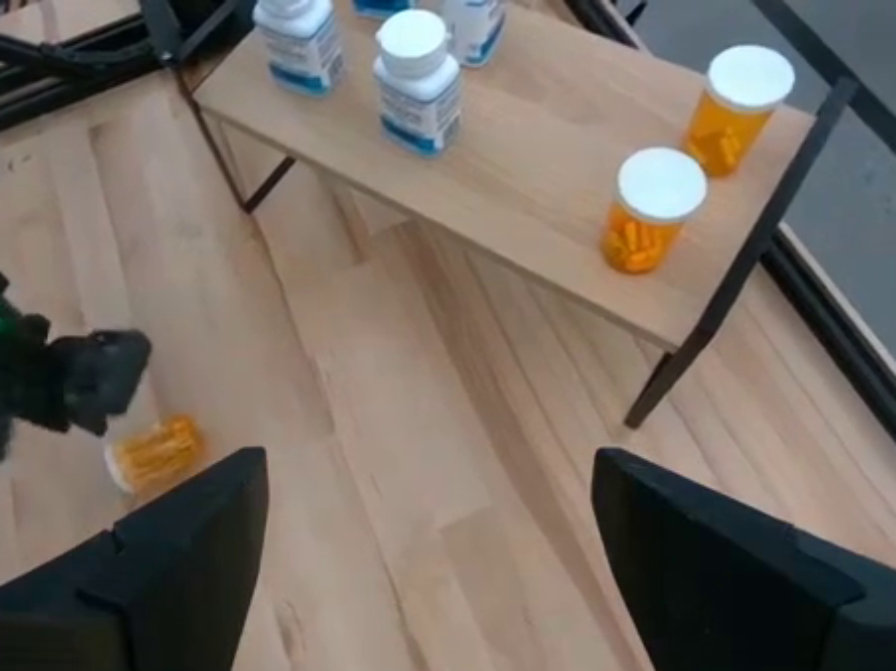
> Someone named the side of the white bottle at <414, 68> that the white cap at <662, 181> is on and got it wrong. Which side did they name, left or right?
Left
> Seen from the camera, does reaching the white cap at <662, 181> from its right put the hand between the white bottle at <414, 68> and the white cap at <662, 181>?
No
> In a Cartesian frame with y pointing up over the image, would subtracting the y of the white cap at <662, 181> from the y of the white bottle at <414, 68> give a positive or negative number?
Positive
